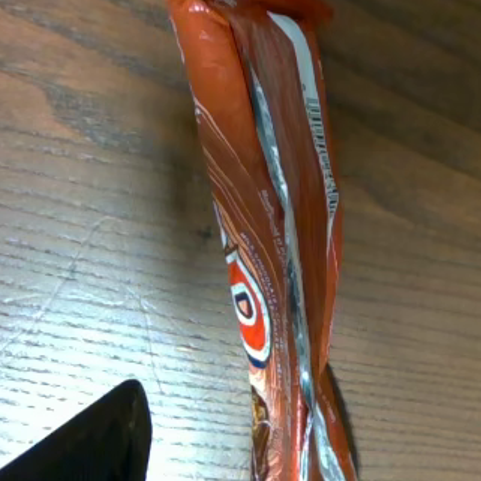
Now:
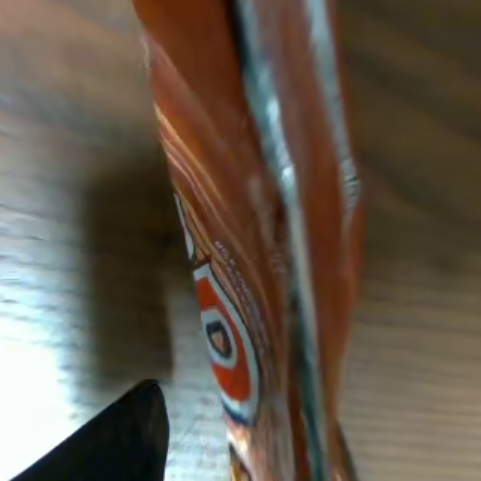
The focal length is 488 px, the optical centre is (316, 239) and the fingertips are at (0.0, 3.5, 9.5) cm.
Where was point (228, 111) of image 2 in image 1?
[248, 150]
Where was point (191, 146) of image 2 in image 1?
[224, 170]
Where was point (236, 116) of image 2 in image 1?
[252, 153]
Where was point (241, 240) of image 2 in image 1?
[258, 232]
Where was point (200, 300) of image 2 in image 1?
[230, 277]
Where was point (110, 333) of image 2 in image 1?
[167, 300]
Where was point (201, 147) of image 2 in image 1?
[231, 171]
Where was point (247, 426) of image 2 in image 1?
[263, 369]
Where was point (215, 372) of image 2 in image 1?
[241, 328]
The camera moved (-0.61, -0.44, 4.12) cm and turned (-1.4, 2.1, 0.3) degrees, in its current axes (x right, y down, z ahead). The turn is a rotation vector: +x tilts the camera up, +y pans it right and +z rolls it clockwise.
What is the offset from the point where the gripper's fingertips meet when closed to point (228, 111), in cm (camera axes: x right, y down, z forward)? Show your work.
In image 1: (248, 150)
Lens distortion: small
Without the rotation = (248, 150) rotated by (1.4, -2.1, -0.3) degrees = (229, 137)
Disparity in y = 137 - 111 = 26 px
Pixels from centre = 137 - 239 = -102 px
Depth = (focal length × move down - pixels from centre × move ahead) / disparity = (488 × (-0.44) - (-102) × 4.12) / 26 = (-214.72 - (-420.24)) / 26 = 205.52 / 26 = 7.9 cm
Right of the camera = (x - centre x) × depth / focal length = (228 - 316) × 7.9 / 488 = -1.4 cm
Down from the camera = (y - centre y) × depth / focal length = (111 - 239) × 7.9 / 488 = -2.1 cm
Offset = (right, down, depth) - fingertips = (-1.4, -2.1, 7.9) - (0.0, 3.5, 9.5) = (-1.4, -5.6, -1.6) cm
Between the fingers? no
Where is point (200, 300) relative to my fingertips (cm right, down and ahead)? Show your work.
In image 1: (230, 277)
Lens distortion: small
Without the rotation = (230, 277) rotated by (1.4, -2.1, -0.3) degrees = (212, 266)
Disparity in y = 266 - 300 = -34 px
Pixels from centre = 266 - 239 = 27 px
Depth = (focal length × move down - pixels from centre × move ahead) / disparity = (488 × (-0.44) - 27 × 4.12) / (-34) = (-214.72 - 111.24) / (-34) = -325.96 / (-34) = 9.6 cm
Right of the camera = (x - centre x) × depth / focal length = (200 - 316) × 9.6 / 488 = -2.3 cm
Down from the camera = (y - centre y) × depth / focal length = (300 - 239) × 9.6 / 488 = 1.2 cm
Offset = (right, down, depth) - fingertips = (-2.3, 1.2, 9.6) - (0.0, 3.5, 9.5) = (-2.3, -2.3, 0.1) cm
Between the fingers? no
